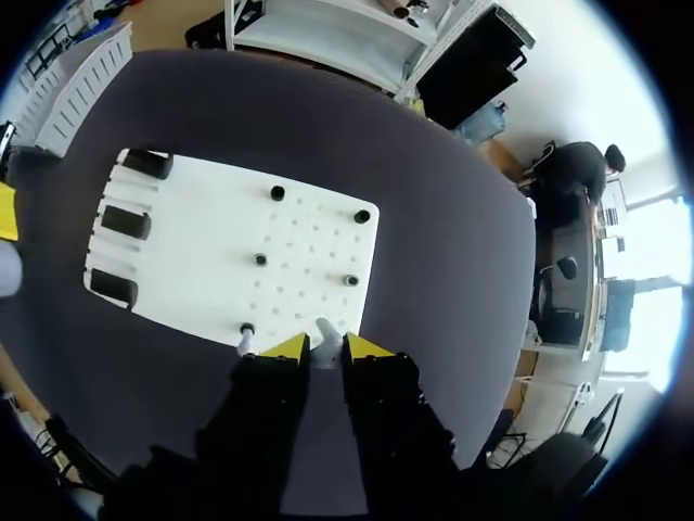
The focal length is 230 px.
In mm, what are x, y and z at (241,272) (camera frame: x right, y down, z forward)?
(-79, 17, 184)

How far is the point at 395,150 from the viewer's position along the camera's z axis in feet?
0.819

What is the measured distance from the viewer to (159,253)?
163 mm

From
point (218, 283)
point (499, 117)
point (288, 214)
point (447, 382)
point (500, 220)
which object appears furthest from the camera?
point (499, 117)

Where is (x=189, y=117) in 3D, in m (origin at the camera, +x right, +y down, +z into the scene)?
(-0.160, -0.151, 0.184)

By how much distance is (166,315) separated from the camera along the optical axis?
0.160 metres

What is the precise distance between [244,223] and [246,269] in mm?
41

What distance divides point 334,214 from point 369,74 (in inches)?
50.71

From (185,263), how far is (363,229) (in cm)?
16.9

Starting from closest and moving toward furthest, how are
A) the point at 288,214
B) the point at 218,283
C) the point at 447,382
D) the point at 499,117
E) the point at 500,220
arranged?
the point at 218,283, the point at 288,214, the point at 447,382, the point at 500,220, the point at 499,117

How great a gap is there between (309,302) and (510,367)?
1.283 feet

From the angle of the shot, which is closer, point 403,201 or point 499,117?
point 403,201

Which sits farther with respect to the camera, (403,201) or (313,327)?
(403,201)

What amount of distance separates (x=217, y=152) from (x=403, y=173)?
0.675 feet

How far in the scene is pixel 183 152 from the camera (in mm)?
181

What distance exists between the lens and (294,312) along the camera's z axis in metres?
0.194

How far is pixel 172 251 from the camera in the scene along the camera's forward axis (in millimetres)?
168

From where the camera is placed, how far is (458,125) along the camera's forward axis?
1242 millimetres

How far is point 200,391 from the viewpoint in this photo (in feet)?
0.533

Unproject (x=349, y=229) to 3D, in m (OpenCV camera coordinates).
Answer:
(0.015, -0.023, 0.217)

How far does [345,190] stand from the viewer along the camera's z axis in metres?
0.224

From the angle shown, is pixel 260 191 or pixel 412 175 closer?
pixel 260 191

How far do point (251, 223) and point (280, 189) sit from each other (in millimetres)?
39
